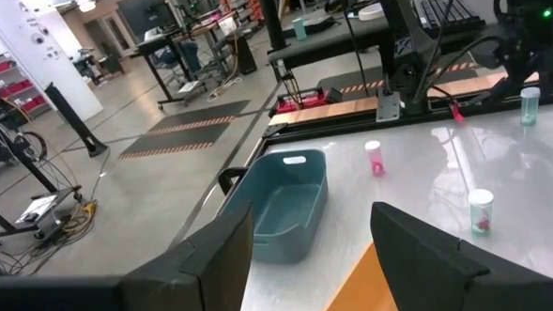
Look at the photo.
The depth of the spot at (30,157) minus the depth of the spot at (384,306) comes out to 9.1 feet.
Out of the spot at (283,54) and the spot at (65,217), the one further from the camera is the spot at (65,217).
Taking depth into account, the spot at (30,157) and the spot at (65,217) are 2.8 feet apart.
The spot at (96,208) lies at a distance from the spot at (384,306) of about 10.1 feet.
